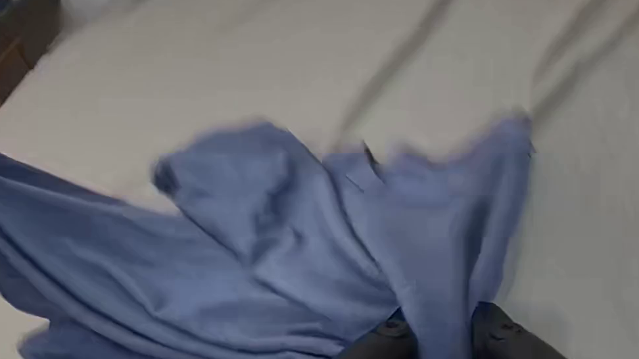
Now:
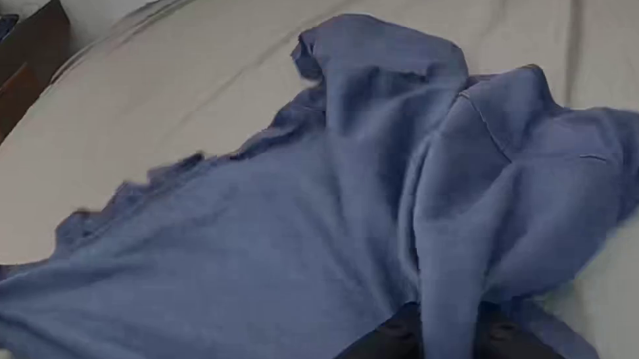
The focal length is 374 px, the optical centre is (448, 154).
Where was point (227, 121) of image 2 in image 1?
[221, 52]
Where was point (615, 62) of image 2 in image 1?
[469, 8]
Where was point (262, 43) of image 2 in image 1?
[243, 7]
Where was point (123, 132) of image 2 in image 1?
[139, 68]
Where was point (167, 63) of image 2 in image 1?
[167, 24]
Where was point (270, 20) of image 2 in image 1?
out of view
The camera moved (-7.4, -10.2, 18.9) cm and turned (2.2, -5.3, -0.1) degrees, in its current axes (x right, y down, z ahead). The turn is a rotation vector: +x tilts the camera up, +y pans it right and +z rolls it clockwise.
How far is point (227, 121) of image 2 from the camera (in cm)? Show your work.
Same point in image 1: (221, 52)
Lens distortion: too large to triangulate
Depth by eye ≈ 33.0 cm
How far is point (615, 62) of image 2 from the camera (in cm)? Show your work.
Same point in image 1: (469, 8)
Lens distortion: too large to triangulate
Depth by eye ≈ 30.9 cm
